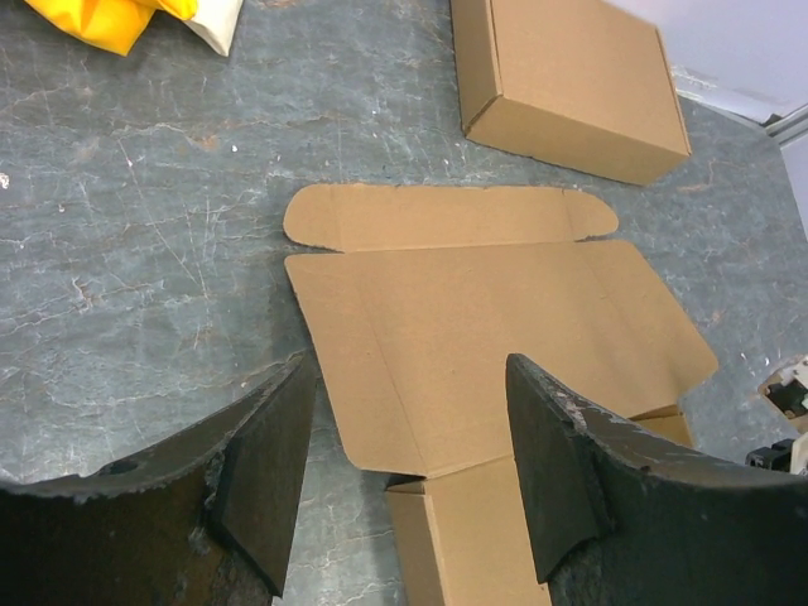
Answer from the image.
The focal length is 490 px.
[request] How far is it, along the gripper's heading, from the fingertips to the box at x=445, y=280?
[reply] 0.185 metres
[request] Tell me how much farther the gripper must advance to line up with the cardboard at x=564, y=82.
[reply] 0.383 metres
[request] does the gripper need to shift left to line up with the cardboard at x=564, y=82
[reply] no
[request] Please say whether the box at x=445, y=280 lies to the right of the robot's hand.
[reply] yes
